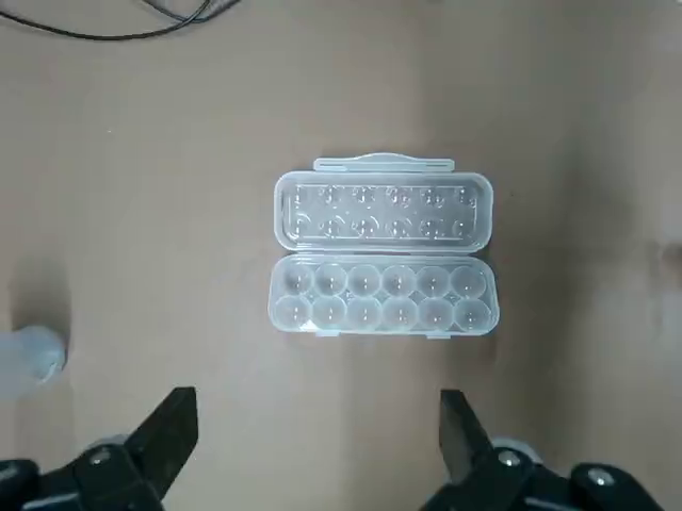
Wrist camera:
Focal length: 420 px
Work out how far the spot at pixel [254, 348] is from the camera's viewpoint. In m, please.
0.615m.
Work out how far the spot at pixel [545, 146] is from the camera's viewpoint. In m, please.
0.576m.
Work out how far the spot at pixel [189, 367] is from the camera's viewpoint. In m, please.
0.622m.
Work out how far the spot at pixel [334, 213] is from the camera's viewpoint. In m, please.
0.597m.
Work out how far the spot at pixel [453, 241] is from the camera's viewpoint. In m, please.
0.588m.
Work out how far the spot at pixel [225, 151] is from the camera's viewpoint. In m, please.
0.595m.
